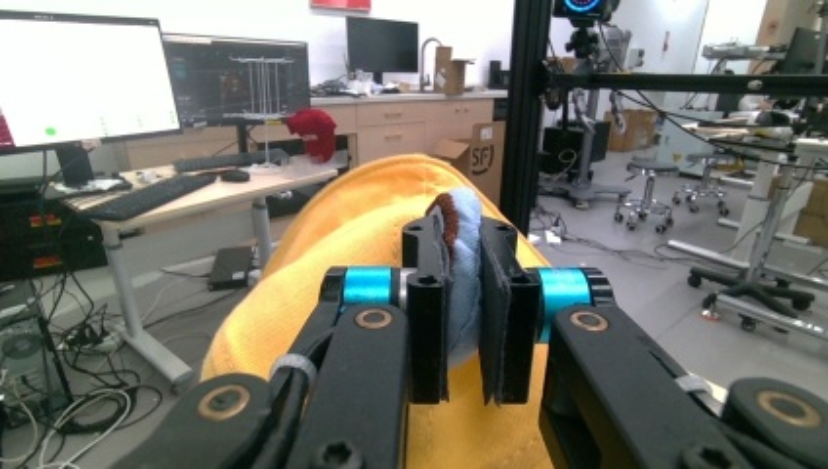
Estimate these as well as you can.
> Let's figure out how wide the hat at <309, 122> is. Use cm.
The hat at <309, 122>: about 13.6cm.
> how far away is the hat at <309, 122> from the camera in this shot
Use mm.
I'd say 1567mm.
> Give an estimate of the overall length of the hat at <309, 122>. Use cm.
Looks like 20.5cm.
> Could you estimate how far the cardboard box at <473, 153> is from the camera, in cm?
I'd estimate 299.4cm.
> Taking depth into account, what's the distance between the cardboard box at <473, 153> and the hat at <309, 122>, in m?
Straight line: 1.646m.
